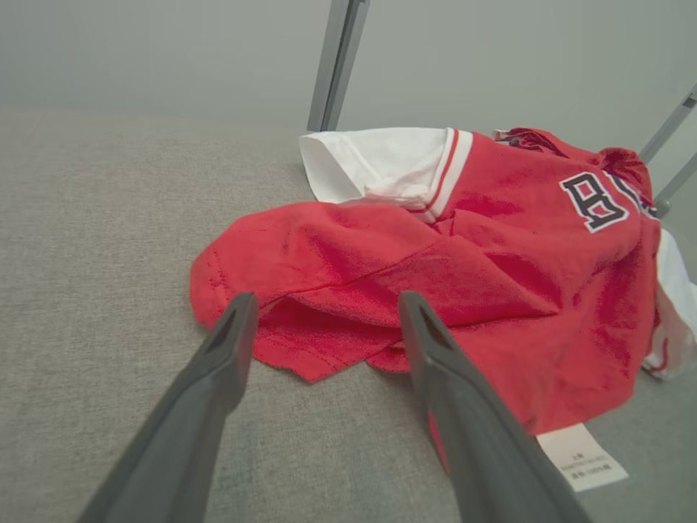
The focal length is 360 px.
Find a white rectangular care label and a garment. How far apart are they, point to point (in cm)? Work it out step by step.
White rectangular care label: at (588, 467), depth ~ 15.4 cm
Garment: at (507, 227), depth ~ 19.9 cm
Offset across the image ~ 11.4 cm
Depth offset = 19.9 - 15.4 = 4.5 cm
Straight-line distance = sqrt(offset across the image**2 + depth offset**2) = sqrt(11.4**2 + 4.5**2) = 12.3 cm
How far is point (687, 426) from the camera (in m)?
0.214
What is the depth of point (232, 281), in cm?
16.4
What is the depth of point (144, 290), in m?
0.178
